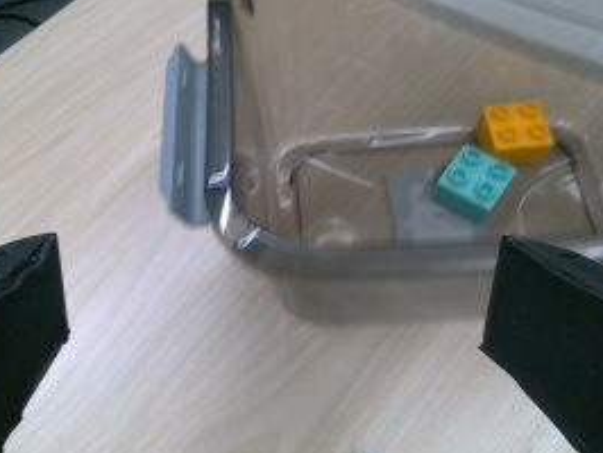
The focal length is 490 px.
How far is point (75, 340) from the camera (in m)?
0.29
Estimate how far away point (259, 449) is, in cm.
25.1
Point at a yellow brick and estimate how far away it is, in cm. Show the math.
Location: (513, 132)
Opposite edges: (510, 102), (517, 163)
Span in pixels = √((517 − 510)² + (163 − 102)²) = 61 px
True span ≈ 3.7 cm
Depth = focal length × true span / span in pixels = 490 × 3.7 / 61 = 29.7 cm
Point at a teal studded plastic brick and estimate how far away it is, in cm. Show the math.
Location: (477, 177)
Opposite edges: (457, 211), (489, 156)
Span in pixels = √((489 − 457)² + (211 − 156)²) = 64 px
True span ≈ 3.6 cm
Depth = focal length × true span / span in pixels = 490 × 3.6 / 64 = 27.6 cm
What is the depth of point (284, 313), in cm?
28.0
